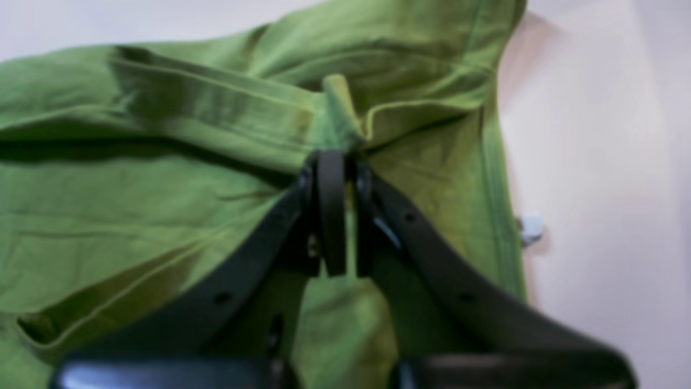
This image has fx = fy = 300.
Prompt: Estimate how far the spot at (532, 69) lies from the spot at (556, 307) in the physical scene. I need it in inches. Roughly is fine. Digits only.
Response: 5

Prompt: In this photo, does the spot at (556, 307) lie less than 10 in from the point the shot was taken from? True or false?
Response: true

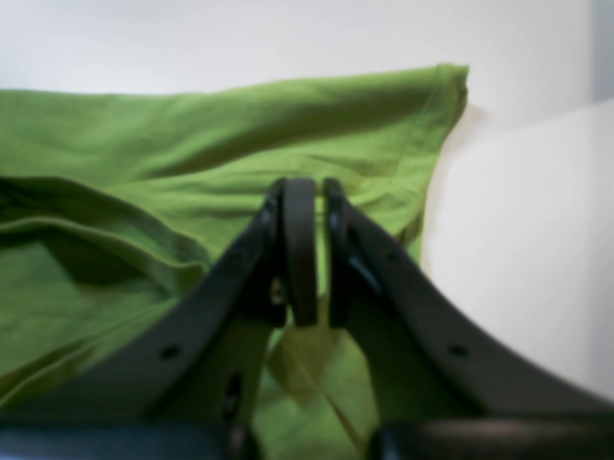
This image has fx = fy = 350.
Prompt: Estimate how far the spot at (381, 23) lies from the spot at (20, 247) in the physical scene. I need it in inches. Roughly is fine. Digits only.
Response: 9

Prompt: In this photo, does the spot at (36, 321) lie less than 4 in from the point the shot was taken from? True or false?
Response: false

